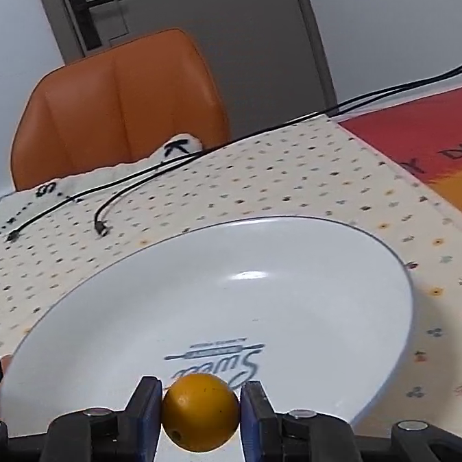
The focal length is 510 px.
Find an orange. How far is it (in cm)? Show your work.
Location: (199, 404)
Edges: (200, 373), (200, 452)
Apparent size = 452 - 373 = 79 px
True size ~ 2.0 cm
Distance = focal length * true size / apparent size = 510 * 2.0 / 79 = 12.9 cm
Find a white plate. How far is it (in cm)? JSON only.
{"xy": [301, 305], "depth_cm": 27.4}
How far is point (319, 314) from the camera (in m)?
0.261
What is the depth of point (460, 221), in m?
0.302
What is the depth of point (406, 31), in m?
1.122
